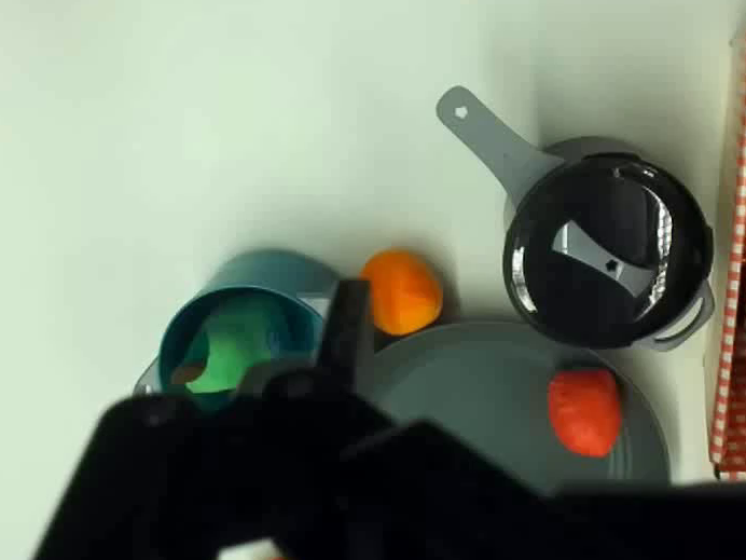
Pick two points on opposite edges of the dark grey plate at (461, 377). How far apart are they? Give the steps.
Physical size ≈ 20.7 cm
Edges: (402, 340), (668, 473)
Apparent size = √((668 - 402)² + (473 - 340)²) = 297 px
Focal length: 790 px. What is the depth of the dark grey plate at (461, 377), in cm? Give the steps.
Distance from the camera = focal length × physical size / apparent size = 790 × 20.7 / 297 = 55.1 cm
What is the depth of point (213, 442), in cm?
11.0
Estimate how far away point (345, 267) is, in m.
0.549
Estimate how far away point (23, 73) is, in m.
0.518
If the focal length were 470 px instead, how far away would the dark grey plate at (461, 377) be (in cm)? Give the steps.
Distance from the camera = focal length × physical size / apparent size = 470 × 20.7 / 297 = 32.8 cm
